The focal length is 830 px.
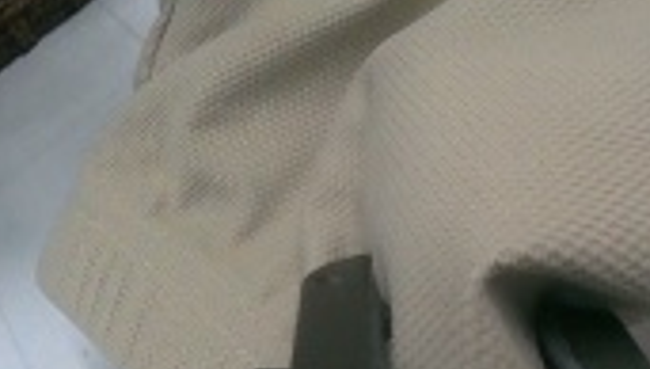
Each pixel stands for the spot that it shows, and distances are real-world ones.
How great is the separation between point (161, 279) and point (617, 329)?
0.312 ft

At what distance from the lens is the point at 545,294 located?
8.3 centimetres

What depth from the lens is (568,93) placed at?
88 millimetres

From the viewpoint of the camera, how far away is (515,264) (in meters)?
0.079

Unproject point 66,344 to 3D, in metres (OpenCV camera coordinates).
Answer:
(-0.072, 0.045, 0.231)

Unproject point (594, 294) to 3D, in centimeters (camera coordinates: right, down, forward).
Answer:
(2.7, 1.1, 8.1)

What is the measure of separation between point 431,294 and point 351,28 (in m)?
0.059

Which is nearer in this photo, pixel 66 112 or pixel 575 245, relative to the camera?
pixel 575 245

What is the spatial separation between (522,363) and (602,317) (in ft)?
0.036

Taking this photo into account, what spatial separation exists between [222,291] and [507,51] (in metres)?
0.070

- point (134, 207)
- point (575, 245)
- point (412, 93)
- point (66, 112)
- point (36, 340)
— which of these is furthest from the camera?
point (66, 112)

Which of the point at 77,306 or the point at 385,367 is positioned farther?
the point at 77,306

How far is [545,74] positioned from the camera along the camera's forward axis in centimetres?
9.2

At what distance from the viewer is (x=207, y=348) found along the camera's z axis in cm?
13.6

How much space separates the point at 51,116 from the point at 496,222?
0.262 metres

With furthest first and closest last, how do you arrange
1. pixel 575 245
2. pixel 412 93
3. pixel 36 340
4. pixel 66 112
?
pixel 66 112 → pixel 36 340 → pixel 412 93 → pixel 575 245

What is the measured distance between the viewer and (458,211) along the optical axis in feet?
0.278

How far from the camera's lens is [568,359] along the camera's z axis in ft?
0.248

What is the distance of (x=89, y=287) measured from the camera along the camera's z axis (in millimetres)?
166

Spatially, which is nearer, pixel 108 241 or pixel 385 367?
pixel 385 367

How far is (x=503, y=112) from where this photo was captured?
9.1 centimetres

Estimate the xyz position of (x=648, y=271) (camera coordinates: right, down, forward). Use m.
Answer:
(0.030, 0.008, 0.076)

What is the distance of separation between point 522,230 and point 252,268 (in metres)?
0.073
